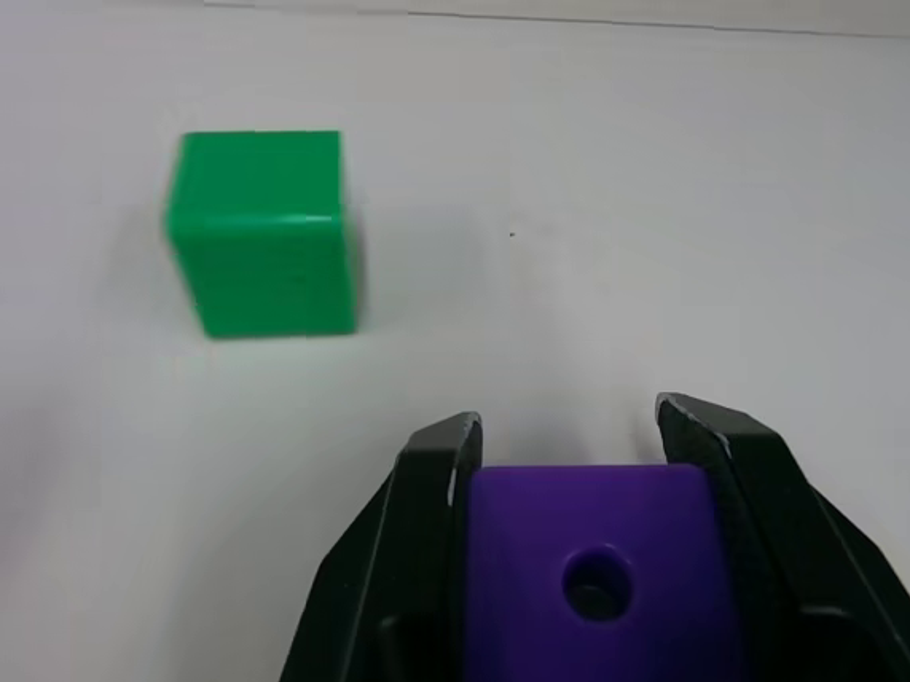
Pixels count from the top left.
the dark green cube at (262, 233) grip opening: 1.2 in
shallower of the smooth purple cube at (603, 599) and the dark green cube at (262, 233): The smooth purple cube
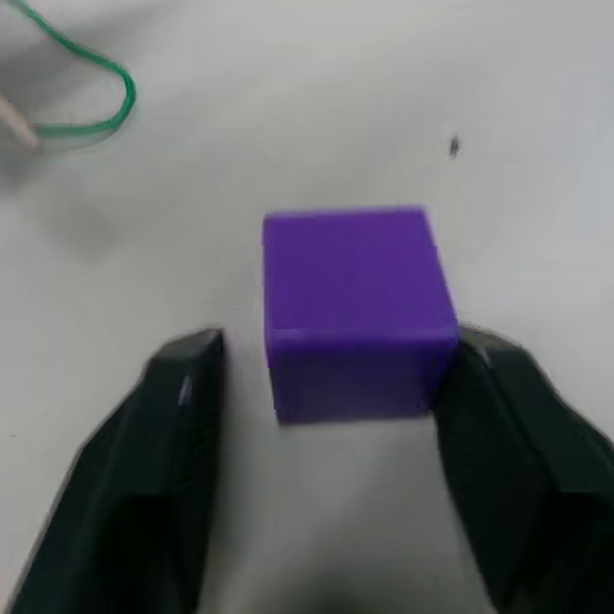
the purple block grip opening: 1.1 in
